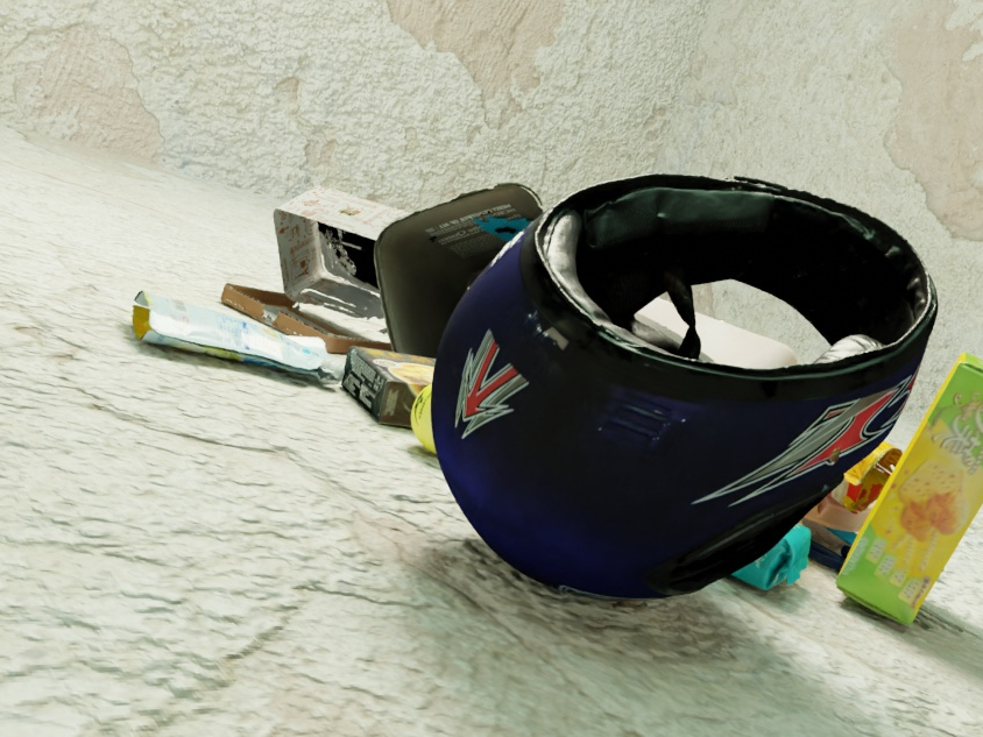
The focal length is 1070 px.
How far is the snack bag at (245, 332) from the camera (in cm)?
98.9
